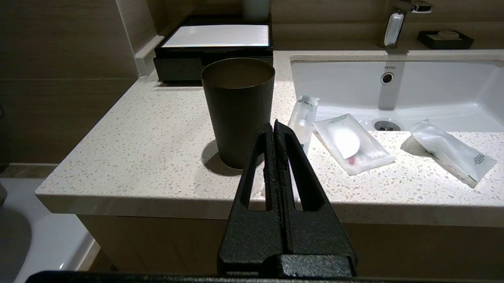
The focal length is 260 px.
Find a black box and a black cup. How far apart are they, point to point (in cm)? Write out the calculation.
Black box: at (215, 43), depth ≈ 49.5 cm
Black cup: at (239, 109), depth ≈ 26.3 cm
Offset in the image plane ≈ 17.3 cm
Depth offset = 49.5 - 26.3 = 23.2 cm
Straight-line distance = √(offset in the image plane² + depth offset²) = √(17.3² + 23.2²) = 28.9 cm
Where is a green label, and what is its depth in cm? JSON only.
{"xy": [308, 101], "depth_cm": 43.1}
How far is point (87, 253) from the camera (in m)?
0.495
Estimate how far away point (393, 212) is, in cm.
27.3
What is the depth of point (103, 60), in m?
0.546
